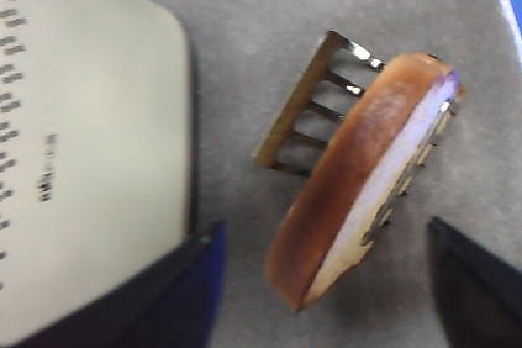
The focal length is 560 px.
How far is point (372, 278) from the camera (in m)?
0.32
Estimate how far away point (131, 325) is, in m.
0.09
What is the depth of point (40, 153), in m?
0.27
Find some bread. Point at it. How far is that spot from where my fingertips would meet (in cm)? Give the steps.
Where the fingertips would meet: at (330, 258), depth ~ 12.3 cm
Bread: at (386, 128), depth ~ 18.4 cm
Ahead = object depth - fingertip depth = 18.4 - 12.3 = 6.1 cm
Right of the fingertips ~ 1.9 cm
Down from the fingertips ~ -2.8 cm
Distance = sqrt(ahead**2 + right**2 + down**2) = sqrt(6.1**2 + 1.9**2 + (-2.8)**2) = 7.0 cm
